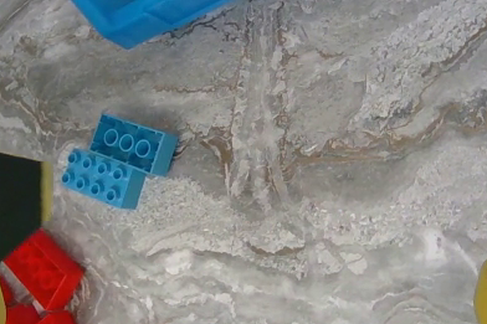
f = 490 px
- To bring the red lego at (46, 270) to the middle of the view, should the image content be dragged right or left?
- Right
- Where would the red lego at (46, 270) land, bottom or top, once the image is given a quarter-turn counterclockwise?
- Bottom
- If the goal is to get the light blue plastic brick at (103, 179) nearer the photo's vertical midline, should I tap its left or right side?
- Left
